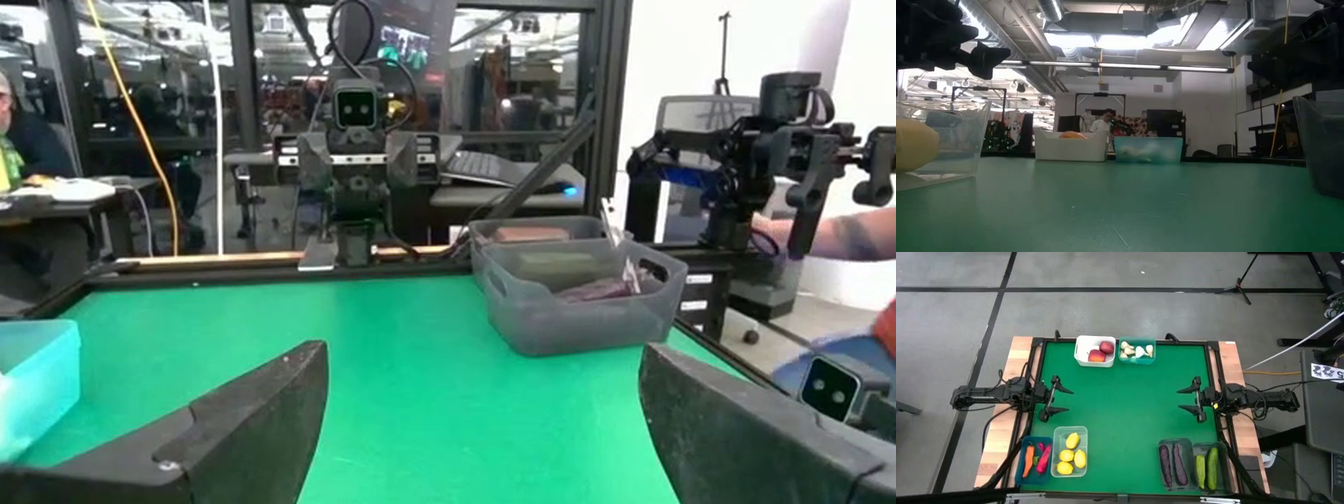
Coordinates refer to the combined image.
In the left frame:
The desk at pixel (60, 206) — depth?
From where the picture was taken, the desk at pixel (60, 206) is about 173.6 cm away.
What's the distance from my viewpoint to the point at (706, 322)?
Looking through the camera, the point at (706, 322) is about 86.4 cm away.
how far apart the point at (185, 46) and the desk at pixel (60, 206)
A string stretched from the point at (185, 46) to the desk at pixel (60, 206) would measure 183.2 cm.
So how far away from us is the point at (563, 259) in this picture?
The camera is separated from the point at (563, 259) by 64.4 cm.
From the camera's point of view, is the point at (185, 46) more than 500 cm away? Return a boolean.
false
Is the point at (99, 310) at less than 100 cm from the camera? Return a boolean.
true
